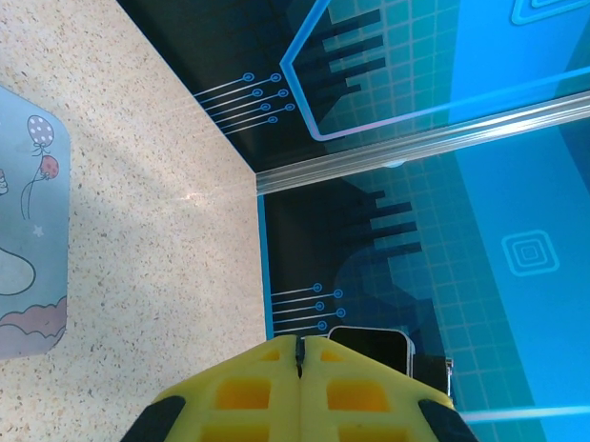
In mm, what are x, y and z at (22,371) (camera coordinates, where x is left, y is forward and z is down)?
(175, 236, 97)

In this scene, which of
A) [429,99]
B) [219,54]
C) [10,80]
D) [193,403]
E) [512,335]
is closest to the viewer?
[193,403]

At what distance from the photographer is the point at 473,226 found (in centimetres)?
68.8

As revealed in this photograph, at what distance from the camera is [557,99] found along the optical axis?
70.2 centimetres

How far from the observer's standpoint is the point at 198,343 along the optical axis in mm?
441

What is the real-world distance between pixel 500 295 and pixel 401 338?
21.18 inches

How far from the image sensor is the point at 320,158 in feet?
2.636

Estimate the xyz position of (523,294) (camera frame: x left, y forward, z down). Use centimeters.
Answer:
(-38.6, 62.0, 12.5)

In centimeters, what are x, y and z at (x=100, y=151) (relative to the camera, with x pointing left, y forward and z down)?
(18.3, 34.7, -6.5)

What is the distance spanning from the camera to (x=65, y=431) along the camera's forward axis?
25.5 centimetres

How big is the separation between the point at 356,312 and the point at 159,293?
409 millimetres

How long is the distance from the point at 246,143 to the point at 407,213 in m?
0.348

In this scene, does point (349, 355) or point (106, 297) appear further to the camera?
point (106, 297)

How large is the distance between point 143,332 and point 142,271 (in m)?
0.060

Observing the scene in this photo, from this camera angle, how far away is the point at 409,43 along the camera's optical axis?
557 millimetres

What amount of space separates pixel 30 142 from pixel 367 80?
1.764 ft

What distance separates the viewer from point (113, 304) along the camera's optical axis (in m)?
0.323

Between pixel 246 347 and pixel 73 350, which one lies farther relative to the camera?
pixel 246 347

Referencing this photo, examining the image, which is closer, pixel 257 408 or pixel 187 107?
pixel 257 408

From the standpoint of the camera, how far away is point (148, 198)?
1.328 feet

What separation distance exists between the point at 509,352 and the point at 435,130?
43.2 cm

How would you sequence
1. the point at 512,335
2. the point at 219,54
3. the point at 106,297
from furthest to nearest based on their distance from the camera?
the point at 512,335 > the point at 219,54 > the point at 106,297

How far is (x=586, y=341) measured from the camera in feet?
1.870
